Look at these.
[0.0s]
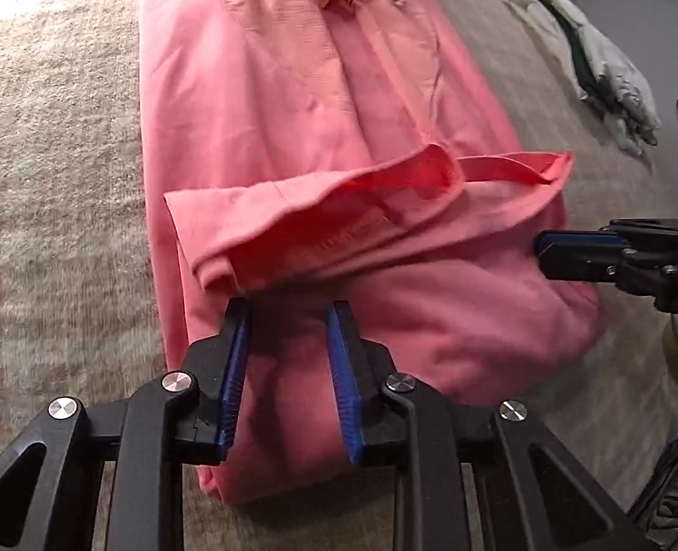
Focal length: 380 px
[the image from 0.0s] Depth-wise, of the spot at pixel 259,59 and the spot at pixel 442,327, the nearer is the spot at pixel 442,327.
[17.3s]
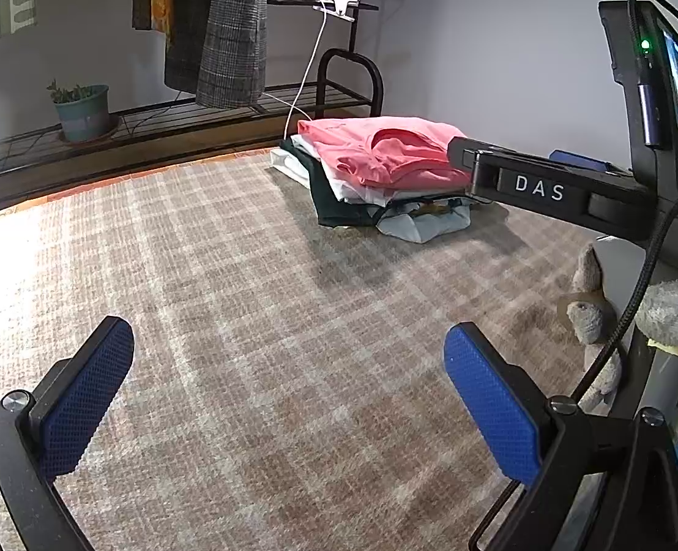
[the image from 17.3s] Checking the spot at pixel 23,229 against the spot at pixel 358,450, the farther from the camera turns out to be the spot at pixel 23,229.
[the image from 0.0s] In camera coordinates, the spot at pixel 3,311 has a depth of 10.2 cm.
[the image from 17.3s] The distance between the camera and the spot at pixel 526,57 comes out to 90.7 cm.
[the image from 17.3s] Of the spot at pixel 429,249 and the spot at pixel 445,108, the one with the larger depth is the spot at pixel 445,108.
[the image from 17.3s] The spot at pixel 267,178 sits 52.2 cm from the camera.
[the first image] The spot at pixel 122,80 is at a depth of 14.5 cm.
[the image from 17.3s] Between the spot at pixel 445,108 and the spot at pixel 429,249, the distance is 104.1 cm.
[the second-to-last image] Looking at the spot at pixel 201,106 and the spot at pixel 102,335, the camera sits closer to the spot at pixel 102,335.
